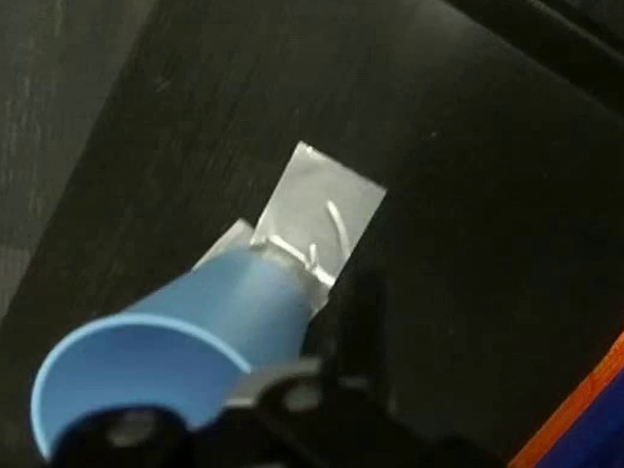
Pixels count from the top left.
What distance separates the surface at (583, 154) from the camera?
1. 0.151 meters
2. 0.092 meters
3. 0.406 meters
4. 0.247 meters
3. 0.406 meters
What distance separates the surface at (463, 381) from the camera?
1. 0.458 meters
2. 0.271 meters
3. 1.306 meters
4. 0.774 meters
1. 0.458 meters
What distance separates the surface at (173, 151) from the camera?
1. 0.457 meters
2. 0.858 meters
1. 0.457 meters
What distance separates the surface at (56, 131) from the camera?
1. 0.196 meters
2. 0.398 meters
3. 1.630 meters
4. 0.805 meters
3. 1.630 meters
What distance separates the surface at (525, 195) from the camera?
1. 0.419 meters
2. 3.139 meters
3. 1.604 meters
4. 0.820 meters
1. 0.419 meters
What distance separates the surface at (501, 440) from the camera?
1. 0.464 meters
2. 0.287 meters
1. 0.464 meters
